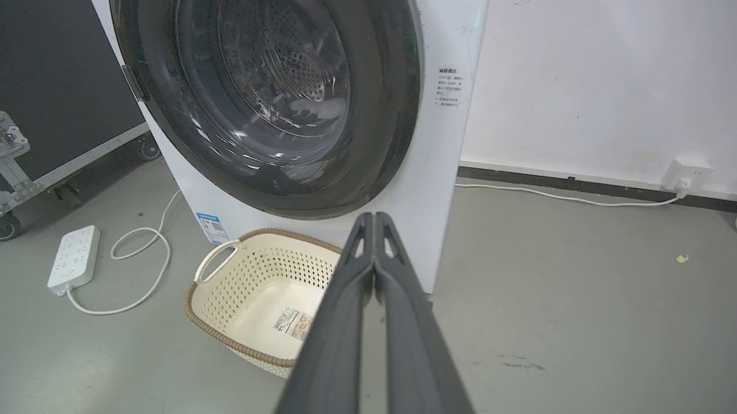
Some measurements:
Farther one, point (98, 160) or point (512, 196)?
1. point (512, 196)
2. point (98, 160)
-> 2.
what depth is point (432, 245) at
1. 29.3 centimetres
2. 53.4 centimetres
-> 2.
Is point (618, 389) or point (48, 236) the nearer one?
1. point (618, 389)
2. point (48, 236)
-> 1.
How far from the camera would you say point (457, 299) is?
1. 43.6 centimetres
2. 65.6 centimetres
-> 2.
